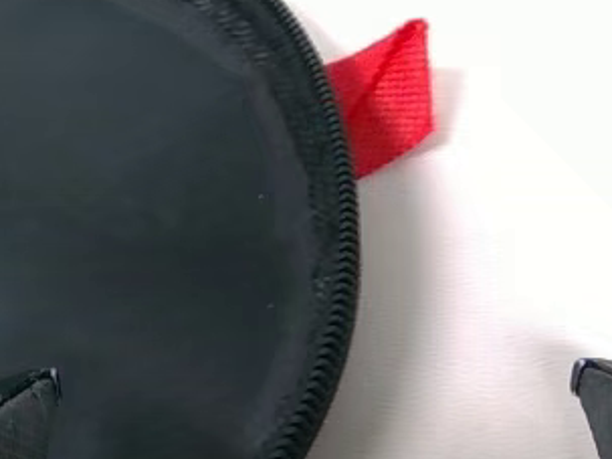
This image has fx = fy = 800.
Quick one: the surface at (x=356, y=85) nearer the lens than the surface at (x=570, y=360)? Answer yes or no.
No.
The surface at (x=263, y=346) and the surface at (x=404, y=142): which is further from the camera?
The surface at (x=404, y=142).
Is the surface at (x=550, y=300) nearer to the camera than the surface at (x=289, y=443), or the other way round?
The surface at (x=289, y=443).
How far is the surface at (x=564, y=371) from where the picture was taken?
About 11.5 cm.
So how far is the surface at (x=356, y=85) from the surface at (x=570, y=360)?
About 5.9 cm.
